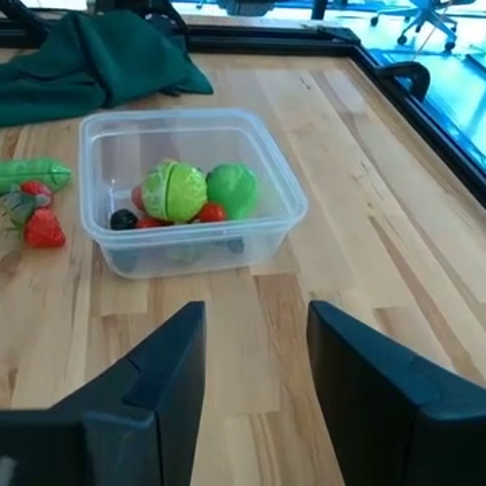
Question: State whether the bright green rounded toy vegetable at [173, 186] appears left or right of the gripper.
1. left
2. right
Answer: 1. left

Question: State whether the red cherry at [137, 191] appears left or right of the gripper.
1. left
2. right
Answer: 1. left

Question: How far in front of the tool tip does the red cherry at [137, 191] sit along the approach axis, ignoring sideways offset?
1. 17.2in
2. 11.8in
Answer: 2. 11.8in

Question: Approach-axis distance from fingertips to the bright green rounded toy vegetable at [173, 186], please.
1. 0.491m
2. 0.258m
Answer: 2. 0.258m

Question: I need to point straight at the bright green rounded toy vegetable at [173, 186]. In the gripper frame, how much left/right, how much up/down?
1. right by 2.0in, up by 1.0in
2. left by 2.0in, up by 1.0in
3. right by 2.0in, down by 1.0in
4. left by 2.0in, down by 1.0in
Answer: 4. left by 2.0in, down by 1.0in

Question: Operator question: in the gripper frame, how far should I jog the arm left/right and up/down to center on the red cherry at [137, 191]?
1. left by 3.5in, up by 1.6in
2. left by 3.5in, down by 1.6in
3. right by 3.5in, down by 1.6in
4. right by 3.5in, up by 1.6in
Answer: 2. left by 3.5in, down by 1.6in

